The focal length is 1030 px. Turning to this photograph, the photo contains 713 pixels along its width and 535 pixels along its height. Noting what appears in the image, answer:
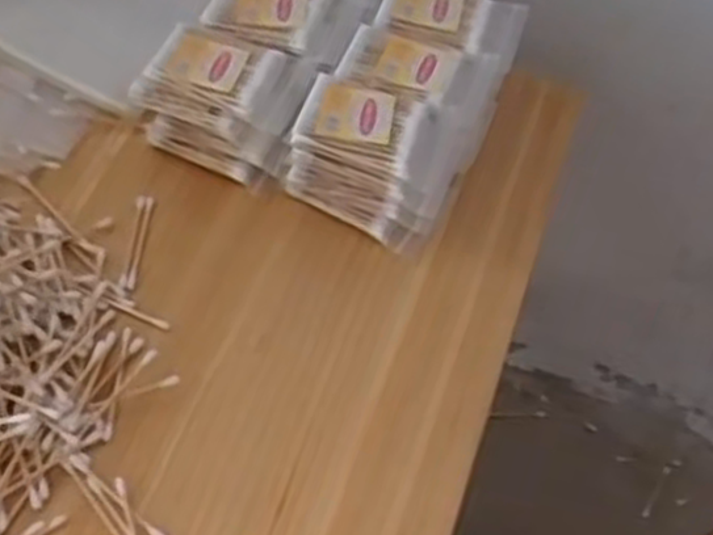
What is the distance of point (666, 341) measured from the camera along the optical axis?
0.89m

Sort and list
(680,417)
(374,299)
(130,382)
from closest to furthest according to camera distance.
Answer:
1. (130,382)
2. (374,299)
3. (680,417)

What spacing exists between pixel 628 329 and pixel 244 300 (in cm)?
44.3

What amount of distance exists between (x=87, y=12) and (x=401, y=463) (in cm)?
35.5

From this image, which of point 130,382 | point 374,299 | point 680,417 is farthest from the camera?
point 680,417

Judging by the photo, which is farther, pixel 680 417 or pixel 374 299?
pixel 680 417

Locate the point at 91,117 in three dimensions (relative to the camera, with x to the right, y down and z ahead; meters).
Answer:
(-0.160, -0.091, 0.617)

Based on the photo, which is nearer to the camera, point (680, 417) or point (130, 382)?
point (130, 382)

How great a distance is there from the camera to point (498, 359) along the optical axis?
21.54 inches

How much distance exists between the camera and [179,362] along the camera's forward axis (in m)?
0.54

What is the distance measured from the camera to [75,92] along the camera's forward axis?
619 millimetres

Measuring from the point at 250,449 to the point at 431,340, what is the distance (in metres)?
0.11

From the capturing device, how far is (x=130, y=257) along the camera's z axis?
0.57 meters

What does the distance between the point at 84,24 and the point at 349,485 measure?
344 millimetres

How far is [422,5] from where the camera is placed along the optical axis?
596 millimetres

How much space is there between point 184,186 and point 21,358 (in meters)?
0.15

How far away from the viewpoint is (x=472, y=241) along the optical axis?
0.58m

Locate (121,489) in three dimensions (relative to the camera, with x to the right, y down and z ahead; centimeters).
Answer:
(-11.4, 10.7, 49.2)

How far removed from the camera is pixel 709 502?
959 millimetres

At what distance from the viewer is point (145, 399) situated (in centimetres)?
52.7

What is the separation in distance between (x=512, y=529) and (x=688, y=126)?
42.9cm

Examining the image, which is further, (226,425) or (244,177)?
(244,177)

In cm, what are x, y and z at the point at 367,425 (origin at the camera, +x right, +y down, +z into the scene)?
(0.5, 8.2, 53.2)
